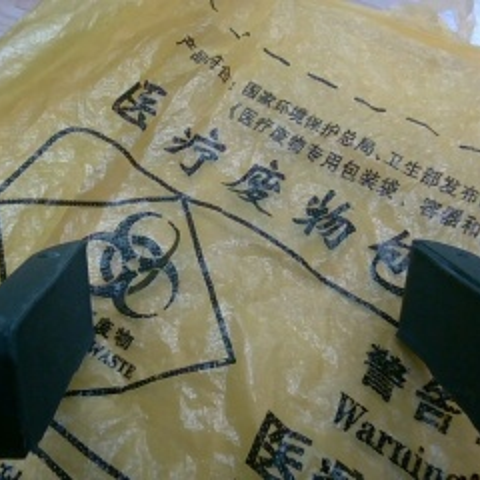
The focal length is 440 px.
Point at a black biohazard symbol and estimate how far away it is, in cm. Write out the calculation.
Location: (133, 257)
Opposite edges: (99, 265), (173, 265)
Size in the image = 173 - 99 = 74 px
Physical size ~ 1.9 cm
Depth = focal length * physical size / size in the image = 440 * 1.9 / 74 = 11.3 cm
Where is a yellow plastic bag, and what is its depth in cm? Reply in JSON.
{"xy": [263, 137], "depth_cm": 13.1}
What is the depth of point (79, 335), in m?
0.082
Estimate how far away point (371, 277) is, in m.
0.111
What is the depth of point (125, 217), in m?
0.118
